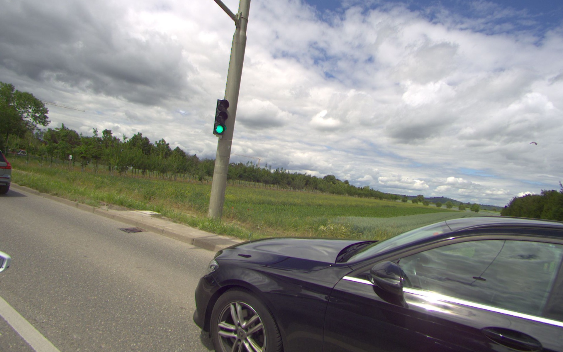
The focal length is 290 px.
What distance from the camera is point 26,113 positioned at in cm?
4986

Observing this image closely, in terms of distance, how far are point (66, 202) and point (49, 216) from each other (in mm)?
2251

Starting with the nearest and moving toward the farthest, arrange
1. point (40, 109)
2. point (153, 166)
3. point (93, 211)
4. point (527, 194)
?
point (93, 211), point (153, 166), point (527, 194), point (40, 109)

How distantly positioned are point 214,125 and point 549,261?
21.6 feet

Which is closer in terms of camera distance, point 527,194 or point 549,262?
point 549,262

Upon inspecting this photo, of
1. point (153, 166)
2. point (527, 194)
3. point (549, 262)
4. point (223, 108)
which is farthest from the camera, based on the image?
point (527, 194)

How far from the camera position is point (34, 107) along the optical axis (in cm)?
5104

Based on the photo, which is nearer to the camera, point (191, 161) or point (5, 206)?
point (5, 206)

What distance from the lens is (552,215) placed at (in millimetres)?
25617

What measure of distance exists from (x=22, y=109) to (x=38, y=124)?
7266 mm

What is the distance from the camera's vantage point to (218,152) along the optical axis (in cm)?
746

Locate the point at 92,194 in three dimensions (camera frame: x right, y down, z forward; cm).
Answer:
(-669, 37, 1015)

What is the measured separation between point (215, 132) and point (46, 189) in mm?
7338

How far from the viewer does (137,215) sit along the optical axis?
804 centimetres

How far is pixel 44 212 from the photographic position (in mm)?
7364

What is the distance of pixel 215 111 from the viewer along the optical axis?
7.05 m

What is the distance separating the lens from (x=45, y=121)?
53.2 metres

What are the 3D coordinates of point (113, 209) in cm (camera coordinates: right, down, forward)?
(-492, 72, 840)

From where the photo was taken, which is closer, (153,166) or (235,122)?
(235,122)

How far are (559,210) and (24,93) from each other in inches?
2953

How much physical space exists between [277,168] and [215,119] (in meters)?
72.6

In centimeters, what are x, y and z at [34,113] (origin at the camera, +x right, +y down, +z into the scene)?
(-4341, -1191, 5051)

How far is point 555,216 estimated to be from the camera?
80.8 ft
